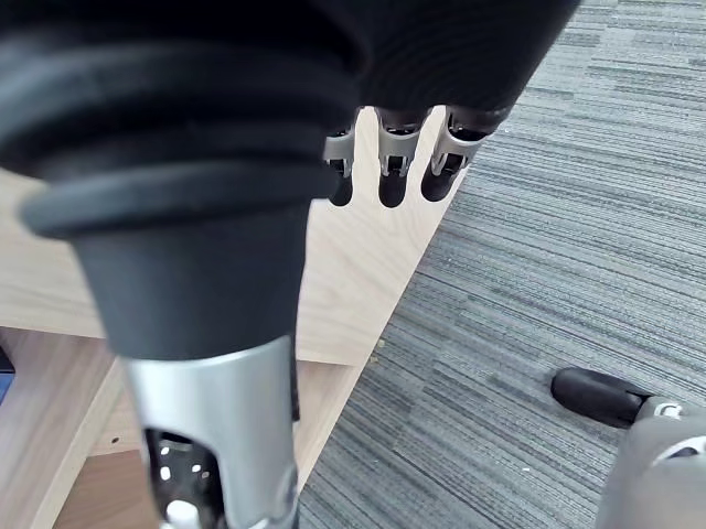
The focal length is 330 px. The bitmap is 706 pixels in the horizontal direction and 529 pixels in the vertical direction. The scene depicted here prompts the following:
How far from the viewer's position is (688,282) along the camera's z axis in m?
0.46

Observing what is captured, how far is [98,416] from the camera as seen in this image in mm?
258

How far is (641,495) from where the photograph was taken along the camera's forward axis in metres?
0.24

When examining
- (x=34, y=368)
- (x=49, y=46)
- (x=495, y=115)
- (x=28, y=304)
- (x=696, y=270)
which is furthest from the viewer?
(x=696, y=270)

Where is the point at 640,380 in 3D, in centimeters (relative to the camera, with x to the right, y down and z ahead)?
(42.0, 14.6, 46.0)

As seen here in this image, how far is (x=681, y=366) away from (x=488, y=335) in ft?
0.82

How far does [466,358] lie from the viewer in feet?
1.87

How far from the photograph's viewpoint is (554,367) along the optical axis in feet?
1.68

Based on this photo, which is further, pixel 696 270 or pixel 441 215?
pixel 441 215

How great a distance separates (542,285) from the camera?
54.5 centimetres

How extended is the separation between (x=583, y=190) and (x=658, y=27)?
0.34 m

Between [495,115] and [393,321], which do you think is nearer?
[495,115]

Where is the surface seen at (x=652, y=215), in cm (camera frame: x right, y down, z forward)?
(47.6, -9.6, 50.2)

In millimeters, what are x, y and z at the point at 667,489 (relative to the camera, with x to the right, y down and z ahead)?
(233, 153, 227)

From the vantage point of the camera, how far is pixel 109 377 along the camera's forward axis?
252mm

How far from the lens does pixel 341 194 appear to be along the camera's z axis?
146mm

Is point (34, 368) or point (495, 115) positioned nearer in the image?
point (495, 115)

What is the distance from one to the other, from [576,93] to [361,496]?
825 millimetres

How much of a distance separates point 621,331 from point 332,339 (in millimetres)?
427

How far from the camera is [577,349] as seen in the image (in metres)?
0.50

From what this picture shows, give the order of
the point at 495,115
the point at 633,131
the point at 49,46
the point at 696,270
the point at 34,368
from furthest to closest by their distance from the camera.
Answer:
1. the point at 633,131
2. the point at 696,270
3. the point at 34,368
4. the point at 495,115
5. the point at 49,46

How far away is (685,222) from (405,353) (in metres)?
0.47
